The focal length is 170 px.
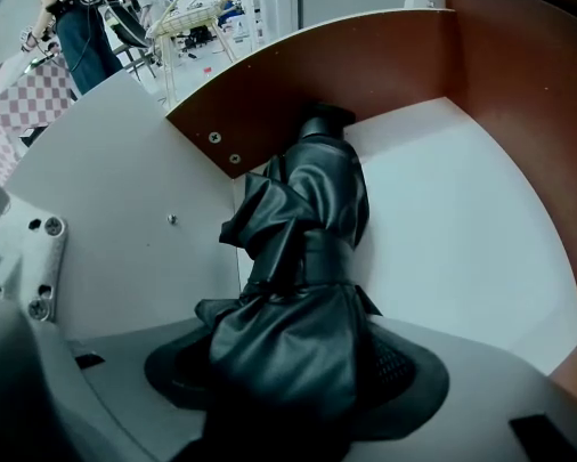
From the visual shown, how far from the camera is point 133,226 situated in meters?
0.073

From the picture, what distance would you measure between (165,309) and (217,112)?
148mm

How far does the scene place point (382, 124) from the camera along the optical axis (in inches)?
5.52

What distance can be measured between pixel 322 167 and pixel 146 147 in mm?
121

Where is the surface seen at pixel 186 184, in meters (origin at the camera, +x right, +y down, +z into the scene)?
(-0.080, -0.036, 0.121)

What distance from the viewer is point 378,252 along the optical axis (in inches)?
4.61

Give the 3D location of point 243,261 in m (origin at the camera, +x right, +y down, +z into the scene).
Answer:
(-0.040, 0.028, 0.151)

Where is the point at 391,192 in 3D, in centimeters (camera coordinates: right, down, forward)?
(8.3, -3.1, 12.3)

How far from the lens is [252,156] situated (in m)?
0.169

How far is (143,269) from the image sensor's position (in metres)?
0.072

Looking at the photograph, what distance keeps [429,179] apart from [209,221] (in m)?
0.184

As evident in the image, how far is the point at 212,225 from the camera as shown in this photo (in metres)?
0.136

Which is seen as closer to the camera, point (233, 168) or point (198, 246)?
point (198, 246)

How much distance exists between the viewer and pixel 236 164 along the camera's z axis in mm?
174

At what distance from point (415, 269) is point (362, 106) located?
0.152 meters

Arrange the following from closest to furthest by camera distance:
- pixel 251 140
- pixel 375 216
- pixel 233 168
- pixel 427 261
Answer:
pixel 427 261 < pixel 375 216 < pixel 251 140 < pixel 233 168

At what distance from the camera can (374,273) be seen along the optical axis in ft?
0.375

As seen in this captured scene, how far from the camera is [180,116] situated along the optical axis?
11.4 centimetres

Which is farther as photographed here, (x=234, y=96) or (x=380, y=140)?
(x=380, y=140)

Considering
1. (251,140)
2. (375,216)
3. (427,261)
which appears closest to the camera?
(427,261)

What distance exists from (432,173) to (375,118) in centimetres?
8.2

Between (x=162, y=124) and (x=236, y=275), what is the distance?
141 millimetres

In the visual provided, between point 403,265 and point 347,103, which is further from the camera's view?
point 347,103
